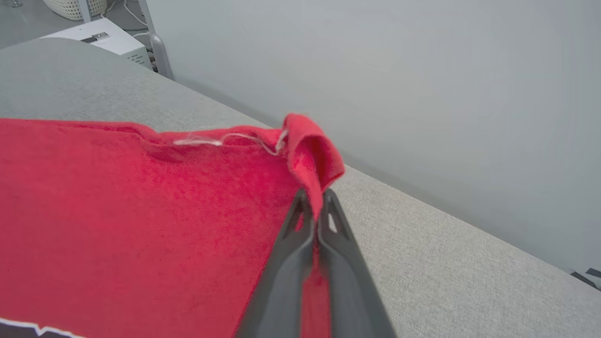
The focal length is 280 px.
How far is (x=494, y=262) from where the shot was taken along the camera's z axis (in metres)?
0.318

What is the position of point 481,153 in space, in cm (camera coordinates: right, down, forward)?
(30.5, -2.5, 46.9)

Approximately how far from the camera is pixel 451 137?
18.86 inches

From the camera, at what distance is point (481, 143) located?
0.457 metres

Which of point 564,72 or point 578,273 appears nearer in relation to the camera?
point 564,72

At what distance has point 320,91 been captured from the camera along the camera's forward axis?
568 mm

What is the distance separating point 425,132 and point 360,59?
173mm

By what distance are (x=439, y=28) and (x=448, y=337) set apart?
1.233 ft

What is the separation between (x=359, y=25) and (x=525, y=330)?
0.441 metres

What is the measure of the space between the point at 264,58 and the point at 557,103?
501mm

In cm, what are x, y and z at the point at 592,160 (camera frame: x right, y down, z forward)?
(41.5, -1.3, 38.0)

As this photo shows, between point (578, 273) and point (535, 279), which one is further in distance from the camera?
point (578, 273)

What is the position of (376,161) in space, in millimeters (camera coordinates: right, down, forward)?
(164, -16, 607)

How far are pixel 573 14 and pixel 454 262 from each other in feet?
1.015

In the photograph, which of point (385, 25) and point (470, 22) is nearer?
point (470, 22)

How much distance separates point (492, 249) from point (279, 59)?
48.4 centimetres

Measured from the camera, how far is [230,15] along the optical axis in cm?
56.9

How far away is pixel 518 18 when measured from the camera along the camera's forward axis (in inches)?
12.89

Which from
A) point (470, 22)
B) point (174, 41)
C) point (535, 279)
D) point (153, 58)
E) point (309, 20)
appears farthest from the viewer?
point (153, 58)

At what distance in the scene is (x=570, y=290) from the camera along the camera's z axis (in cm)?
31.1

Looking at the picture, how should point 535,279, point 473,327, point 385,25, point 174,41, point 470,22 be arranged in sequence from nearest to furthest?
point 473,327, point 535,279, point 470,22, point 385,25, point 174,41

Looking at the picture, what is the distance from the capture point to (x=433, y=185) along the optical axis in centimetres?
56.6

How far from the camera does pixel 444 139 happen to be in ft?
1.601
